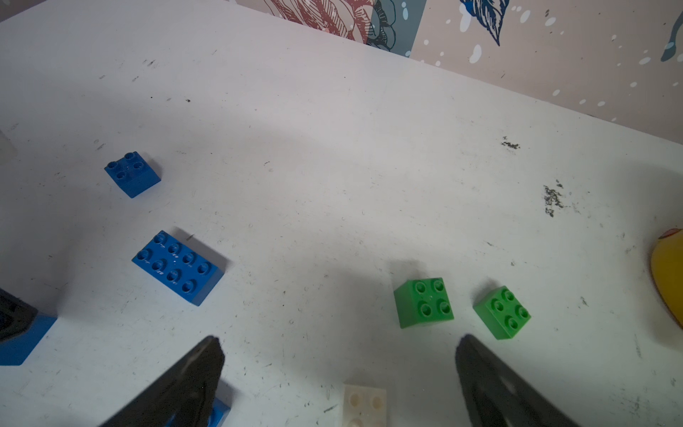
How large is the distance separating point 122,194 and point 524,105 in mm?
592

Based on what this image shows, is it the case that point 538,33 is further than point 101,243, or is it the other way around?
point 538,33

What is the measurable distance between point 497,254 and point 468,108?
0.24m

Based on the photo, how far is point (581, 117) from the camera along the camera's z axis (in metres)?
0.42

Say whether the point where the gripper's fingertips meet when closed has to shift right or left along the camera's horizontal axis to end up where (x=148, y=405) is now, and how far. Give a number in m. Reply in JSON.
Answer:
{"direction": "left", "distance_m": 0.050}

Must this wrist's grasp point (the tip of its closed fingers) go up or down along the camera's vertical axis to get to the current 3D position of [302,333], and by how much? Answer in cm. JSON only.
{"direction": "down", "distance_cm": 4.8}

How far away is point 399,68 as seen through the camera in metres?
0.42

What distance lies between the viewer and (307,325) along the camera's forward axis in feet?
0.69

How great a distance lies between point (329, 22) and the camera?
0.47m

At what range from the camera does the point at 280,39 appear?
421 millimetres

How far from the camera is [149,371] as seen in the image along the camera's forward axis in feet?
0.60

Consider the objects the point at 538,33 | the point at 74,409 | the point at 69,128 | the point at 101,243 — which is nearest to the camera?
the point at 74,409

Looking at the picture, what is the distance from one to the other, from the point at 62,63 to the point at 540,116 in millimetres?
723

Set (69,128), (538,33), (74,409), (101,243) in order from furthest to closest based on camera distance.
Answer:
(538,33) → (69,128) → (101,243) → (74,409)

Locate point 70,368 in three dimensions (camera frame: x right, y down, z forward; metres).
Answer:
(-0.200, 0.109, 0.177)

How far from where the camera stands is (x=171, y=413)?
69 millimetres

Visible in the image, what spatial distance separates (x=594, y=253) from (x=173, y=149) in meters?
0.51

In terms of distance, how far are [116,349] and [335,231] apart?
20.0 centimetres

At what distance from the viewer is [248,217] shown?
25.3cm

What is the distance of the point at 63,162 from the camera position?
0.26 meters

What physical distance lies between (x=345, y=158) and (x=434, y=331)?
0.20m

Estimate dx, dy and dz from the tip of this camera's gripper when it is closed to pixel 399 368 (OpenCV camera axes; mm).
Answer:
(50, 74, 109)

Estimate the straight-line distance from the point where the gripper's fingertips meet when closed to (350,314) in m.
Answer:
0.13

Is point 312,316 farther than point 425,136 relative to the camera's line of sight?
No

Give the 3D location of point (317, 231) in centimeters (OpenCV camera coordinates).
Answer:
(-2.4, 2.0, 25.5)

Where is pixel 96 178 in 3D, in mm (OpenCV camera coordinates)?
(-257, -32, 253)

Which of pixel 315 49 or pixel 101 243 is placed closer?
pixel 101 243
